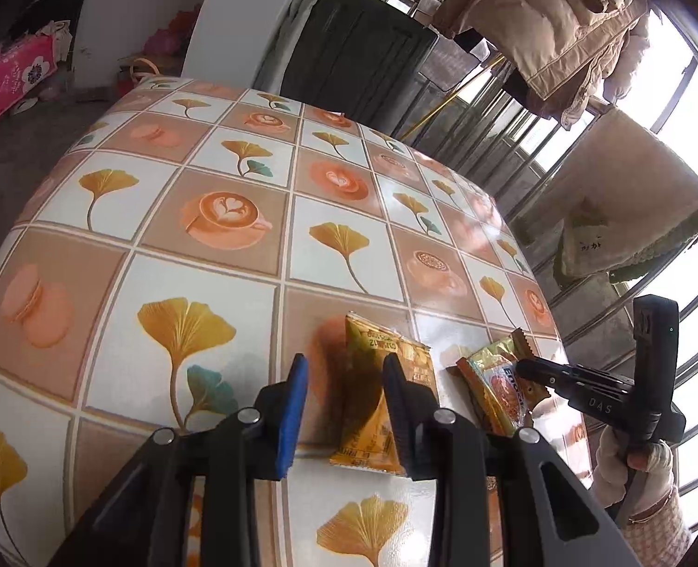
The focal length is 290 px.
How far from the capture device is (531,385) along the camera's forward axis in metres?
0.199

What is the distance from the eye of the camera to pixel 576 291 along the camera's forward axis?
70.5 centimetres

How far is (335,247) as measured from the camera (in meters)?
0.216

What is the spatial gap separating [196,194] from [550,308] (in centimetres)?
100.6

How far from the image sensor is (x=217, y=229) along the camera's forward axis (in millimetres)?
174

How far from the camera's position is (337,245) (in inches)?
8.57

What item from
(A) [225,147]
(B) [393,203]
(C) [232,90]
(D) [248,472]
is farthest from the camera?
(C) [232,90]

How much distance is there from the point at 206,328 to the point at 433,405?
0.114 metres

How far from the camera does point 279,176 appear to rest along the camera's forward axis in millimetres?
242

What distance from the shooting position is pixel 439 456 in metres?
0.066

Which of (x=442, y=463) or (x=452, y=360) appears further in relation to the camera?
(x=452, y=360)

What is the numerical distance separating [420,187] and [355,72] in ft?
2.553

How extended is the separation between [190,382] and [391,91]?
43.72 inches

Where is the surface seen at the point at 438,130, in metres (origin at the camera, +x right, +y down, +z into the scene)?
(0.555, -0.949, 1.530)

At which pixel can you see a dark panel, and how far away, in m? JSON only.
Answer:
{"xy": [355, 53], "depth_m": 0.768}

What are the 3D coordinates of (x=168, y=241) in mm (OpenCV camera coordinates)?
(-111, -27, 150)

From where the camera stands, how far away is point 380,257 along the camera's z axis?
0.764 feet

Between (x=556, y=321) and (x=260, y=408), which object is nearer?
(x=260, y=408)
